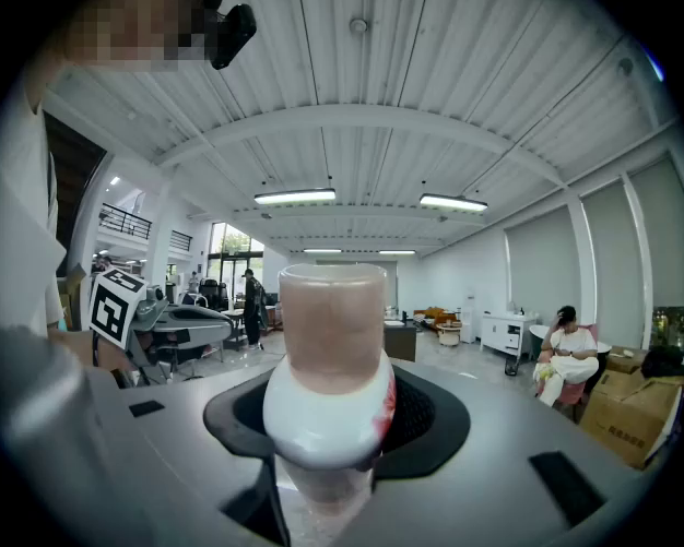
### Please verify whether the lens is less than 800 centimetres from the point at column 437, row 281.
yep

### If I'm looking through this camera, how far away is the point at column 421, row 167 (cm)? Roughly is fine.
186 centimetres

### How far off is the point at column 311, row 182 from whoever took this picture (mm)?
2267 millimetres

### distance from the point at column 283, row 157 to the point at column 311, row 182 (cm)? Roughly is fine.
61 centimetres

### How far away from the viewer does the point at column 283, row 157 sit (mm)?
1721 millimetres

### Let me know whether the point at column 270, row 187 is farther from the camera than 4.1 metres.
nope

